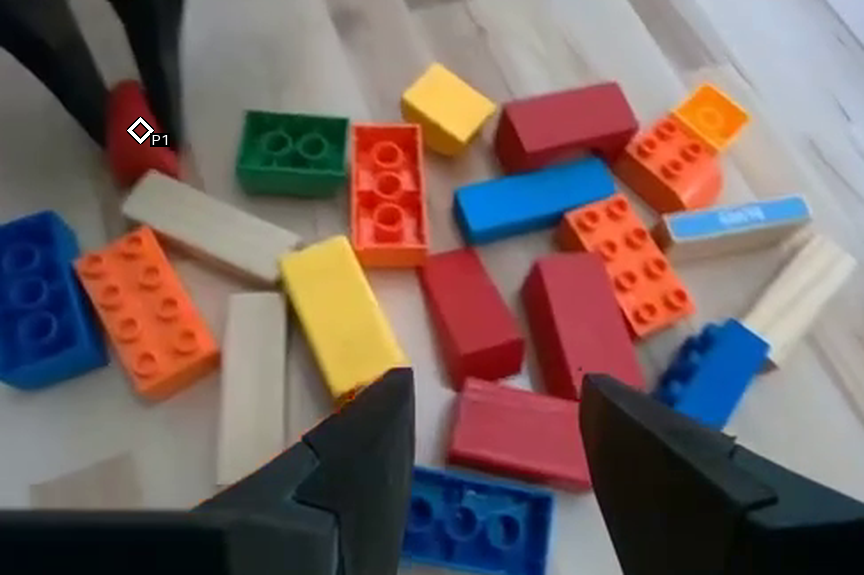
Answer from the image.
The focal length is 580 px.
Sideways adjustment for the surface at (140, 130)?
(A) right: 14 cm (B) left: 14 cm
(B) left: 14 cm
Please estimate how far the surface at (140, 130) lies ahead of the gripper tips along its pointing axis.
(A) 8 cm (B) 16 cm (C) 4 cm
(B) 16 cm
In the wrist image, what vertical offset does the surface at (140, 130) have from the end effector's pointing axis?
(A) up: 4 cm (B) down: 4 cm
(A) up: 4 cm
